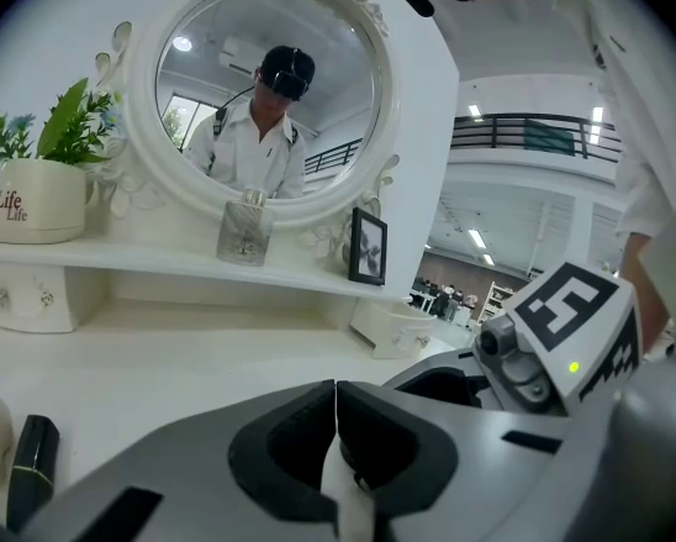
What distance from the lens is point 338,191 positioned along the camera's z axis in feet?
1.17

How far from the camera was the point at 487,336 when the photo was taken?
11.1 centimetres

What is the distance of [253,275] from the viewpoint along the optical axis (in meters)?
0.20

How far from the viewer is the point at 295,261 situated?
0.36 meters

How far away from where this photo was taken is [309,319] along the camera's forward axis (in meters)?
0.34

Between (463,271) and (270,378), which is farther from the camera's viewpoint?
(463,271)

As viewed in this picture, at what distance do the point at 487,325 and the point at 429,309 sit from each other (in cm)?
609.4

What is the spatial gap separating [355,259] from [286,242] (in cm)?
14.0

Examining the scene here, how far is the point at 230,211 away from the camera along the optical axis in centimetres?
20.1

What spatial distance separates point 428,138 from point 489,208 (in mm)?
3378

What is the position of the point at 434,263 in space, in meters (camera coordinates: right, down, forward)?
(3.048, -0.266, 5.523)

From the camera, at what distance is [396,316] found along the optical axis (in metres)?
0.27

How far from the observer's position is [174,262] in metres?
0.15

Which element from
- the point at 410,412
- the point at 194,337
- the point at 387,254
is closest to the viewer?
the point at 410,412

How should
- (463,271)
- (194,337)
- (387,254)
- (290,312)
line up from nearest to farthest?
1. (194,337)
2. (290,312)
3. (387,254)
4. (463,271)

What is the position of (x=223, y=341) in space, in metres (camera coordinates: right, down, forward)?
(-0.140, 0.085, 0.196)

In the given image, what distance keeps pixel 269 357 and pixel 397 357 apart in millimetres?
207

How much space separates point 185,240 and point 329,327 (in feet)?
0.92

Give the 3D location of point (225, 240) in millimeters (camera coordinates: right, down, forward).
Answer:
(-136, -39, 204)

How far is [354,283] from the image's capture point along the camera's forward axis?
36.1 cm

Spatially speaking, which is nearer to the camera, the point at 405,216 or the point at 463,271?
the point at 405,216

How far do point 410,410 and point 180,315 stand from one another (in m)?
0.29

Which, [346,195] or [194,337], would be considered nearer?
[194,337]
